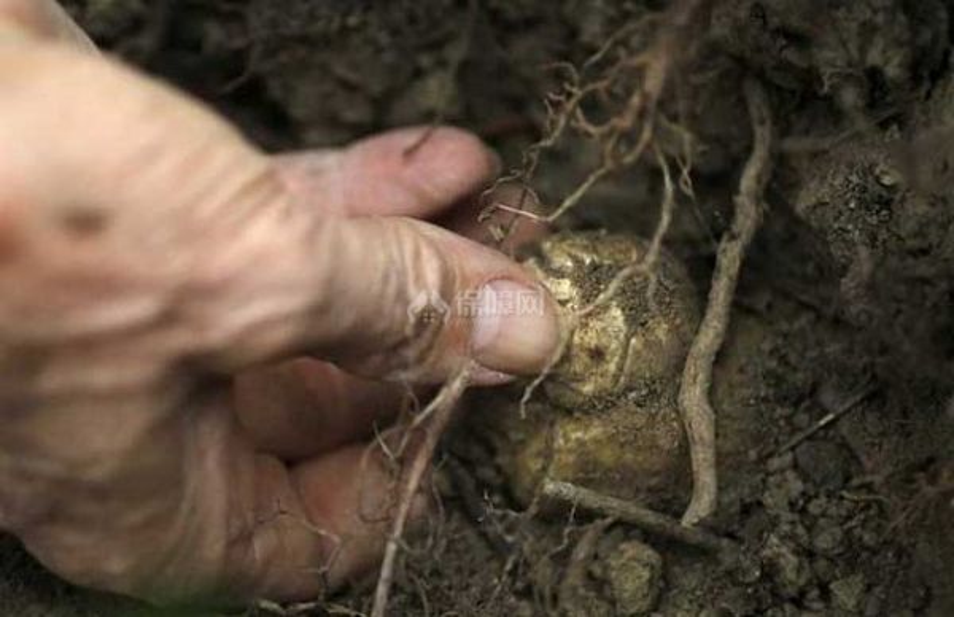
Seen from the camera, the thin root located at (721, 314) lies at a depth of 30.4 cm.
